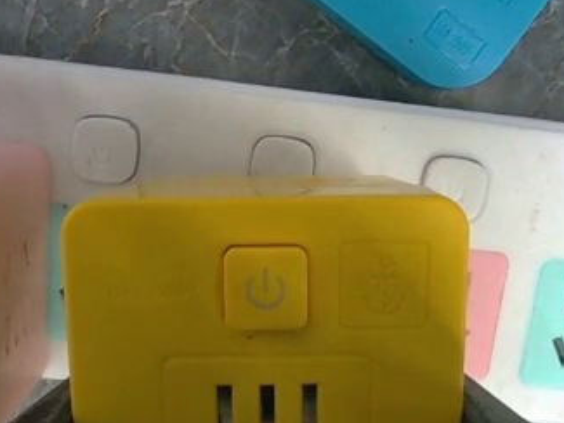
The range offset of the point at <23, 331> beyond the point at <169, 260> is 56mm.
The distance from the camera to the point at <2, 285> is 147mm.
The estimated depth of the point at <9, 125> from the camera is 177mm.
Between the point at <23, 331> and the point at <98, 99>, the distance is 56mm.
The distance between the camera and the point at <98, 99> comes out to 177mm.
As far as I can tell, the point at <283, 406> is 109mm from the camera.
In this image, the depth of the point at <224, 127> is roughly 179mm.
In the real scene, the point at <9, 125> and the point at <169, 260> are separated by 88mm, point to point.
